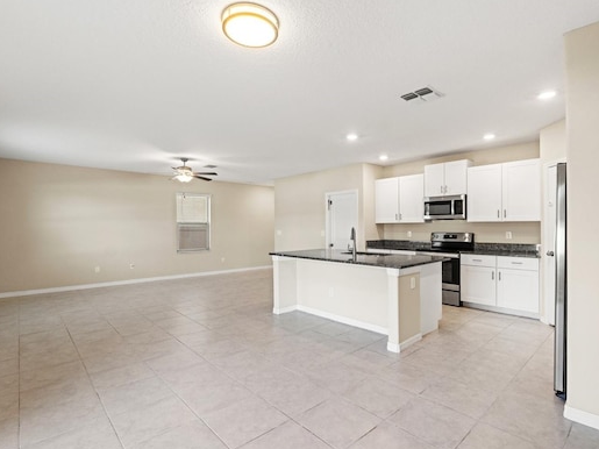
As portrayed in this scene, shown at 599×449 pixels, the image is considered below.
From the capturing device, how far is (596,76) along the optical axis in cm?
196

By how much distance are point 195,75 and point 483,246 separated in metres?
5.08

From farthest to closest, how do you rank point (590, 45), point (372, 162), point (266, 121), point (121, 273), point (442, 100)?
point (121, 273), point (372, 162), point (266, 121), point (442, 100), point (590, 45)

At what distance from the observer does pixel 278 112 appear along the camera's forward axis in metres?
3.73

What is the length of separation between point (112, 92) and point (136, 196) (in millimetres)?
5190

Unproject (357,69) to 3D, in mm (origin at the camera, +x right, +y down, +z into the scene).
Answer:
(506, -1324, 2679)

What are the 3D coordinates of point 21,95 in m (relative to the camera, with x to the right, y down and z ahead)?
(-2.79, -1.30, 3.42)

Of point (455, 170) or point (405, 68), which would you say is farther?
point (455, 170)

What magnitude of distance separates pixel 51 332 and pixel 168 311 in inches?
56.3

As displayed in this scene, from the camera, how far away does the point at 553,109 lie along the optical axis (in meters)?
3.47

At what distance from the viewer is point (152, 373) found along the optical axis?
3.00 metres

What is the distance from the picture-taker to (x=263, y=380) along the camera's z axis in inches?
108

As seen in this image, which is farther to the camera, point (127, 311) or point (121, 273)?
point (121, 273)

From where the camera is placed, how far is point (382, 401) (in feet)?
7.69

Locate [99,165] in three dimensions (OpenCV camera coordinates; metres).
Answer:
(-4.24, -1.25, 7.09)

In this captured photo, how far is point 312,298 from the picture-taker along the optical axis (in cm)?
478

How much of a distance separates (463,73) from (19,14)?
3.25 metres

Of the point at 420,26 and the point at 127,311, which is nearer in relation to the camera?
the point at 420,26

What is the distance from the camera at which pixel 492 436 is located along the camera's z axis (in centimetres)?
190

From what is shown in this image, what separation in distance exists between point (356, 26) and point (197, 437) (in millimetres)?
2869

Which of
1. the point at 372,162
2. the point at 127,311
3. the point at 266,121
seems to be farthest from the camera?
the point at 372,162

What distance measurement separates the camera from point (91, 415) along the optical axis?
7.74 feet

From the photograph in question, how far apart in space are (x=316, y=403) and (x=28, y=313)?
5243mm
